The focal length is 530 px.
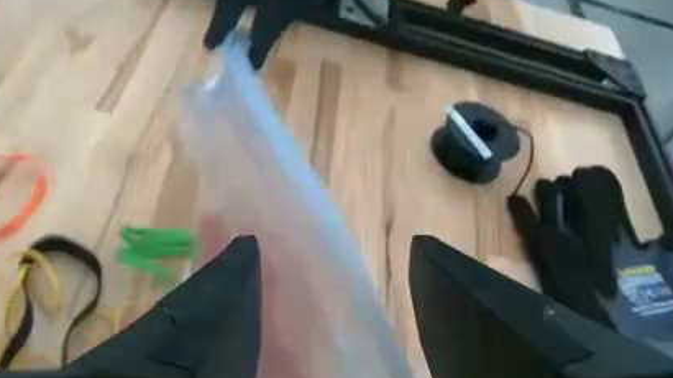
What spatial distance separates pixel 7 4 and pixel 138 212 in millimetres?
247

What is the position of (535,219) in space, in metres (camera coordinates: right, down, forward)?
(0.162, 0.024, 0.452)

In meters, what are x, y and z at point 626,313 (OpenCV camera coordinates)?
(0.212, 0.091, 0.414)

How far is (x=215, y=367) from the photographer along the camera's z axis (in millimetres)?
67

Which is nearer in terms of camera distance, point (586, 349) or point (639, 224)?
point (586, 349)

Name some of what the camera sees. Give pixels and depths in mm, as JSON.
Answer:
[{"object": "small roll", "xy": [485, 133], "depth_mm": 479}]

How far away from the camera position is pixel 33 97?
386 mm

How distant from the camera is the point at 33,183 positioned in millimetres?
345

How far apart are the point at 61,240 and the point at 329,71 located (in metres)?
0.29

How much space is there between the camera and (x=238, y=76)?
145 mm

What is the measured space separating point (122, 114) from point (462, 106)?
0.949 feet

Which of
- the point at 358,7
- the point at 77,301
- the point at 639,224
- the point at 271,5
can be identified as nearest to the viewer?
the point at 271,5

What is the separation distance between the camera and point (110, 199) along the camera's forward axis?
0.36m

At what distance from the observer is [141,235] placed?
0.34 m

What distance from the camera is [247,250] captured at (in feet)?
0.31

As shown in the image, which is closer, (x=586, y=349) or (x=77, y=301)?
(x=586, y=349)

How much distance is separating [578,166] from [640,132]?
0.480 ft

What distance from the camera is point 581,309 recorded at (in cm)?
40.4
